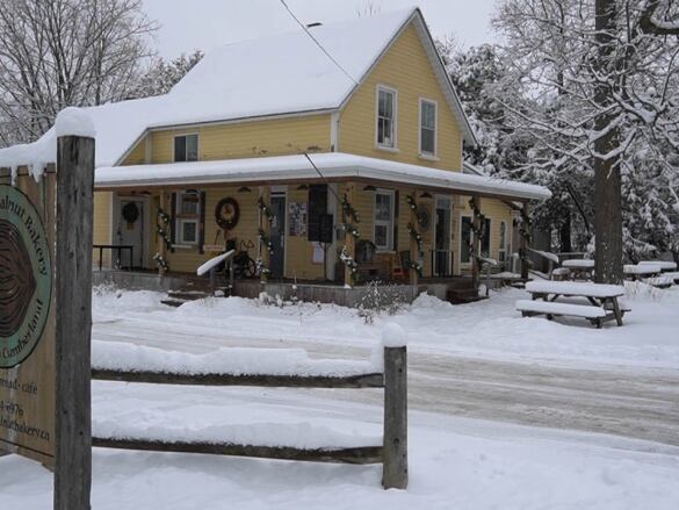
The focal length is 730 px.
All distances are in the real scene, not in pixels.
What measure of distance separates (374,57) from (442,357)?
11540 mm

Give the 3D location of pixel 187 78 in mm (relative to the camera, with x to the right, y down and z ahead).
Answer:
(-5519, -6405, 26435)

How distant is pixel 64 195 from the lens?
10.6 feet

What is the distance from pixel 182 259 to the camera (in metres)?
24.1

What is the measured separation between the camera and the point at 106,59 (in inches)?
1550

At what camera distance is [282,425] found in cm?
552

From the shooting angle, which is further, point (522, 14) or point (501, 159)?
point (501, 159)

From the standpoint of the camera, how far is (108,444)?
556 centimetres

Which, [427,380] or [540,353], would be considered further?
[540,353]

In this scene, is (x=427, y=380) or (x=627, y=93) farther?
(x=627, y=93)

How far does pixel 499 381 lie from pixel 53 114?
34267mm

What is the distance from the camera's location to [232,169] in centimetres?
1848

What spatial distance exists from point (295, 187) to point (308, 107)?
7.75ft

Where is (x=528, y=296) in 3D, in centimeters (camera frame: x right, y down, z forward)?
(564, 125, 2167)

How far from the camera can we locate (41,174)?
3.41m

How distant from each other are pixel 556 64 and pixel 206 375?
50.9ft

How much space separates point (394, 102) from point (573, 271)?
11463 millimetres

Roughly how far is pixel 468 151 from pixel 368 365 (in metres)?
32.0

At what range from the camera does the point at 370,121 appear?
69.5 feet

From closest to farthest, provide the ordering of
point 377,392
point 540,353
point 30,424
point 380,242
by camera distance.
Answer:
point 30,424
point 377,392
point 540,353
point 380,242

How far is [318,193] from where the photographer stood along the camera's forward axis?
20064mm

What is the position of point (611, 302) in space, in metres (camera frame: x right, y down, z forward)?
(6.20, 1.09, 16.61)

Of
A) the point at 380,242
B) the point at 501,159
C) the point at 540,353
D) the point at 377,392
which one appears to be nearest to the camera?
the point at 377,392
